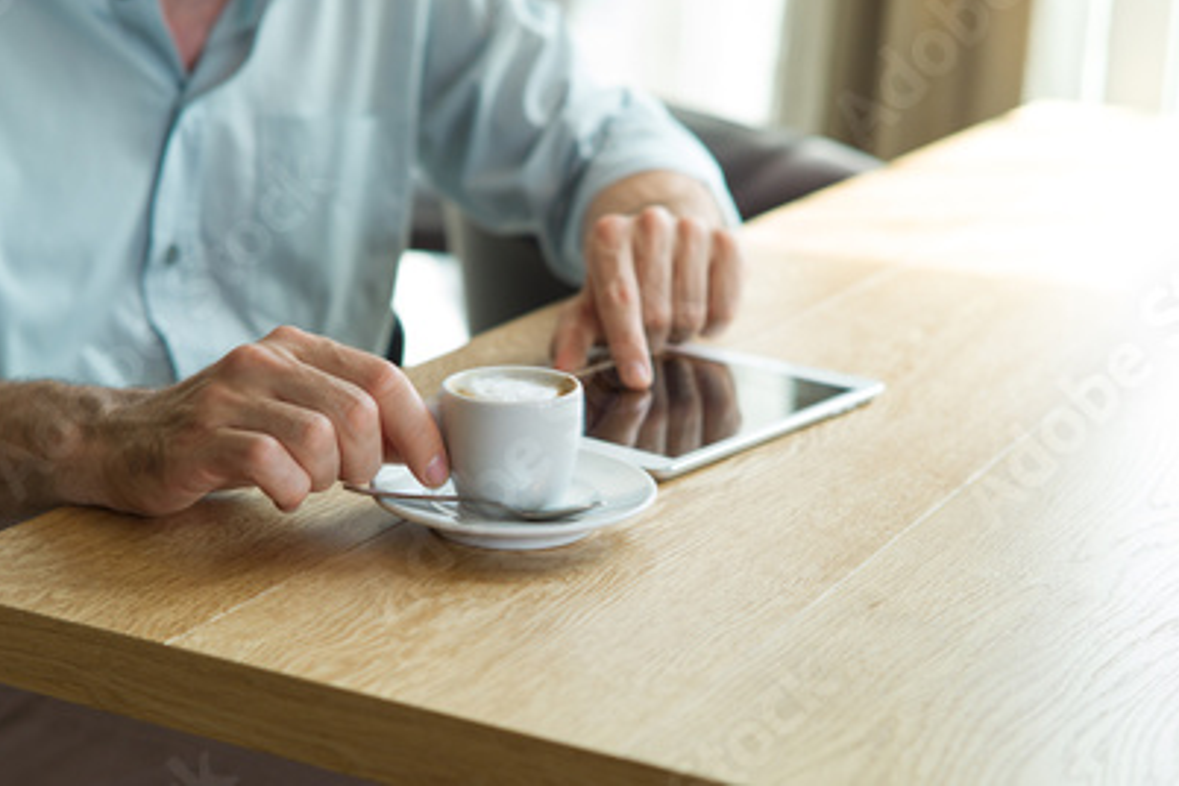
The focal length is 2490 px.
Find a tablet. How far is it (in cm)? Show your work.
Position in the image: (708, 406)
Edge pixels: (585, 423), (881, 385)
Size in the image = √((881 - 585)² + (423 - 385)²) = 298 px
Actual size ≈ 17.2 cm
Distance = focal length · actual size / size in the image = 2490 · 17.2 / 298 = 143.7 cm
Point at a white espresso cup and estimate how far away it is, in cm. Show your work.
Position in the image: (511, 432)
Edge pixels: (464, 373), (561, 497)
Size in the image = √((561 - 464)² + (497 - 373)²) = 157 px
Actual size ≈ 7.6 cm
Distance = focal length · actual size / size in the image = 2490 · 7.6 / 157 = 120.5 cm
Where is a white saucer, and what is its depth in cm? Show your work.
Position in the image: (517, 532)
Edge pixels: (382, 505), (655, 497)
Size in the image = √((655 - 382)² + (505 - 497)²) = 273 px
Actual size ≈ 13.7 cm
Distance = focal length · actual size / size in the image = 2490 · 13.7 / 273 = 125.0 cm
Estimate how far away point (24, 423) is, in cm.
130.0
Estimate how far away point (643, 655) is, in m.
1.113
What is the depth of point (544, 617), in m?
1.151
